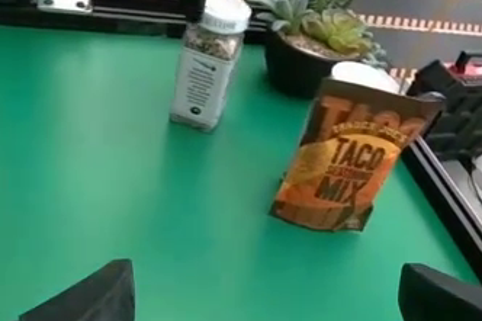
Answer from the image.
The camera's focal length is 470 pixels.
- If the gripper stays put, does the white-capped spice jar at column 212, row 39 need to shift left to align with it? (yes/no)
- No
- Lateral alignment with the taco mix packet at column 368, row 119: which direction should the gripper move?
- Right
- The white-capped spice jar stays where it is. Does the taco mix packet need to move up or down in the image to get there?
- Up
